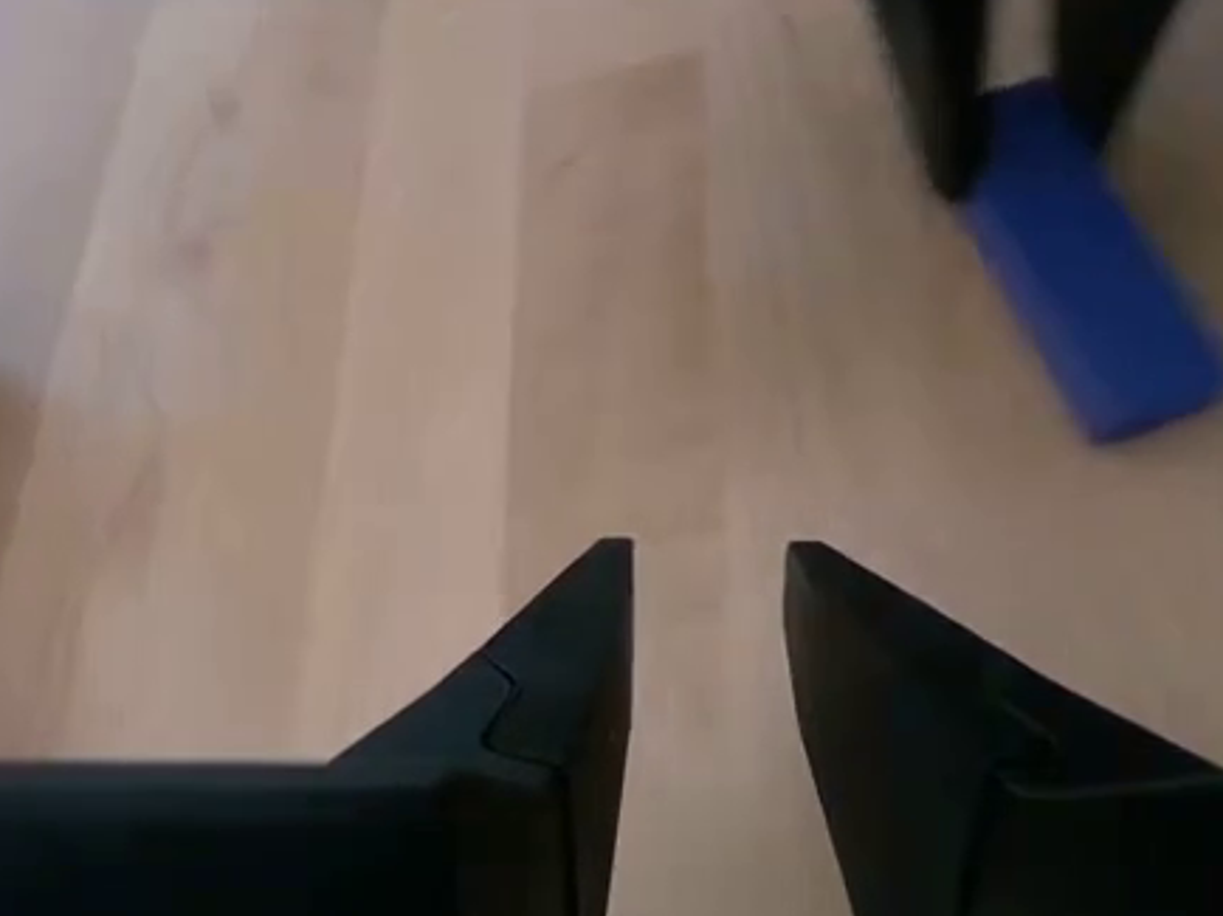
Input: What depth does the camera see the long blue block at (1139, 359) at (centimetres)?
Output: It's 16.4 centimetres away.
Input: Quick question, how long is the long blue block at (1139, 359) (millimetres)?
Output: Roughly 66 millimetres.
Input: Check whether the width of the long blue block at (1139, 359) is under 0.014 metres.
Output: no
